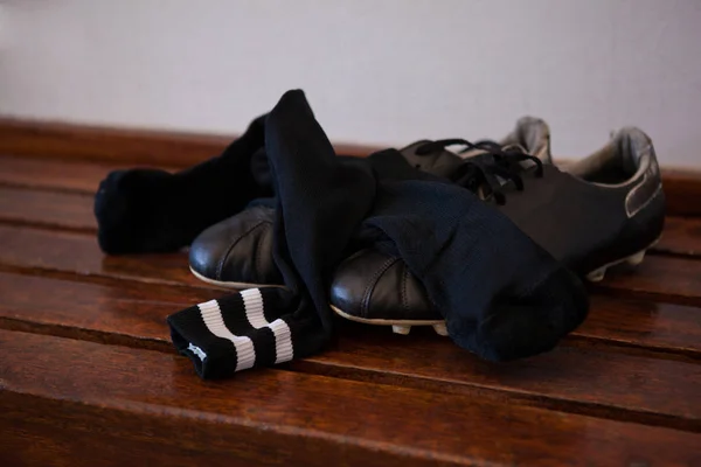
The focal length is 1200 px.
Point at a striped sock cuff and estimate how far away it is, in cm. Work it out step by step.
Location: (240, 332)
Edge pixels: (173, 341), (318, 325)
Apparent size = √((318 - 173)² + (341 - 325)²) = 146 px
Physical size ≈ 8.3 cm
Depth = focal length · physical size / apparent size = 1200 · 8.3 / 146 = 68.2 cm
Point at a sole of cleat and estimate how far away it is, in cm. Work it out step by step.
Location: (396, 323)
Edge pixels: (331, 308), (446, 329)
Apparent size = √((446 - 331)² + (329 - 308)²) = 117 px
Physical size ≈ 6.8 cm
Depth = focal length · physical size / apparent size = 1200 · 6.8 / 117 = 69.7 cm
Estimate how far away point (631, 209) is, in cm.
76.3
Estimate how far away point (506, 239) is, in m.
0.68
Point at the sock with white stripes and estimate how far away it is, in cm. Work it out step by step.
Location: (393, 217)
Edge pixels: (172, 315), (575, 277)
Apparent size = √((575 - 172)² + (315 - 277)²) = 405 px
Physical size ≈ 23.3 cm
Depth = focal length · physical size / apparent size = 1200 · 23.3 / 405 = 69.0 cm
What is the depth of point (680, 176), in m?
0.89
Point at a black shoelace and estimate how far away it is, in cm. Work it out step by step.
Location: (486, 166)
Edge pixels: (416, 151), (541, 176)
Apparent size = √((541 - 416)² + (176 - 151)²) = 127 px
Physical size ≈ 8.2 cm
Depth = focal length · physical size / apparent size = 1200 · 8.2 / 127 = 77.5 cm
